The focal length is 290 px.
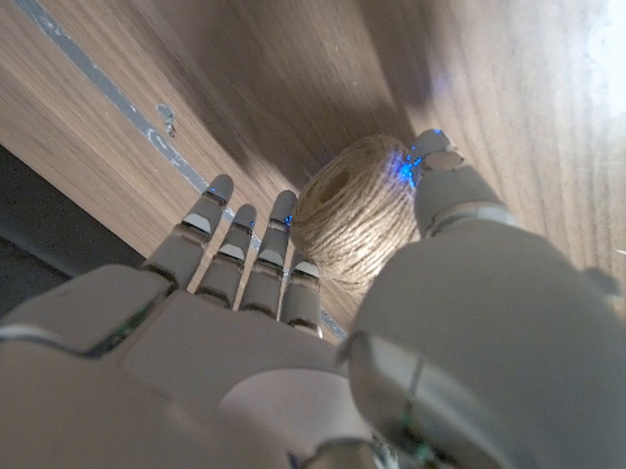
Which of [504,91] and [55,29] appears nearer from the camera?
[504,91]

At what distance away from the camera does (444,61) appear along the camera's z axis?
129 mm

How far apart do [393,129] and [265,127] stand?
0.074 metres

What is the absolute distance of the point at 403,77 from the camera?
0.450 ft

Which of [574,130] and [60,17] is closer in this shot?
[574,130]

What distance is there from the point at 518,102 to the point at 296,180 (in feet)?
0.393

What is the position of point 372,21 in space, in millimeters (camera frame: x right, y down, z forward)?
(23, -80, 125)

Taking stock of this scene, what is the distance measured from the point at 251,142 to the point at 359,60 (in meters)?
0.084

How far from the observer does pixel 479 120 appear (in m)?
0.142

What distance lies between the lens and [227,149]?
202 millimetres

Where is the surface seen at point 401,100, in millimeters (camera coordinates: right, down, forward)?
(40, -58, 145)

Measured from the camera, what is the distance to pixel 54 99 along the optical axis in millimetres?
220

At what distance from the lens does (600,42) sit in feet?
0.373

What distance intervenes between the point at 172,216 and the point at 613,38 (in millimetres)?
322

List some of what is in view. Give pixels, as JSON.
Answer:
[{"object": "spool", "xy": [351, 223]}]

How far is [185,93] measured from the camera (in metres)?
0.177

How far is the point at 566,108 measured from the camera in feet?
0.427
